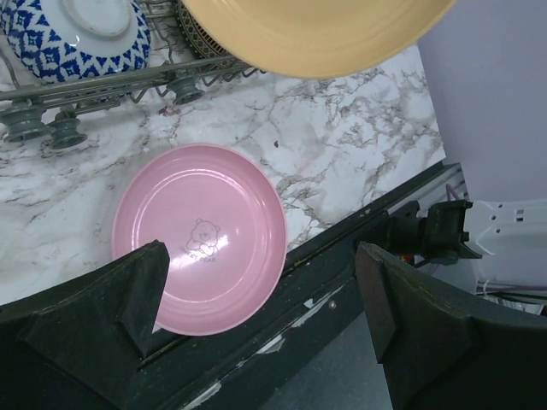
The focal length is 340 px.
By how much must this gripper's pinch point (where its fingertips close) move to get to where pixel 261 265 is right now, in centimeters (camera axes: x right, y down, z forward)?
(-1.1, 4.9, 25.5)

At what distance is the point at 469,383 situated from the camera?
0.067m

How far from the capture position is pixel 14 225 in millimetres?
274

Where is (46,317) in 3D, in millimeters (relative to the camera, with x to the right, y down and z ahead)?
(-50, 24, 72)

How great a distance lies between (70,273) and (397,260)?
0.291 m

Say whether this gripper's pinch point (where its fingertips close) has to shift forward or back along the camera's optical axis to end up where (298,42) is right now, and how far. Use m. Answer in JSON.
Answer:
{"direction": "forward", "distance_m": 0.076}

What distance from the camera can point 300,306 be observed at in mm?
454

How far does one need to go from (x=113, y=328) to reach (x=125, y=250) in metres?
0.228

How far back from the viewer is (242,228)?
15.72 inches

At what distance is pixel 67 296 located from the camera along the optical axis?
0.085 metres

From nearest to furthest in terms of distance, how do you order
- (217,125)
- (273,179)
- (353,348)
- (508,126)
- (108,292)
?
(108,292) → (217,125) → (273,179) → (353,348) → (508,126)

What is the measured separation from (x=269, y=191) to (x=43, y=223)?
0.750 feet

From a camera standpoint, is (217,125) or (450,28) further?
(450,28)

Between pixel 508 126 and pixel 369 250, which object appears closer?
pixel 369 250

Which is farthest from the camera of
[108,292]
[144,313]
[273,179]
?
[273,179]

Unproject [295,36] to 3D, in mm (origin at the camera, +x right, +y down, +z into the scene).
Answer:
(13, -117, 225)

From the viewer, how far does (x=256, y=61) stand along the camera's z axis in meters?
0.225

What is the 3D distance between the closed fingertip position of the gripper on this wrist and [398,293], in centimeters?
6.4

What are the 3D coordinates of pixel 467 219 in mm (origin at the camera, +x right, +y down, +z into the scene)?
(259, 13, 451)

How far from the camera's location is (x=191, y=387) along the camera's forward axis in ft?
1.162

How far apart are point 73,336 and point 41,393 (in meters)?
0.013

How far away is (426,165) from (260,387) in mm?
531

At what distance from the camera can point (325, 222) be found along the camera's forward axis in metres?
0.494

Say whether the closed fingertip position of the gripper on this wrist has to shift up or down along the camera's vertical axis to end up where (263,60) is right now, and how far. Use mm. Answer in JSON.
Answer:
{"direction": "up", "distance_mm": 120}

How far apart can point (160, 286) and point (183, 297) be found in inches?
8.59

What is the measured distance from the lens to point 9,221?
0.273 meters
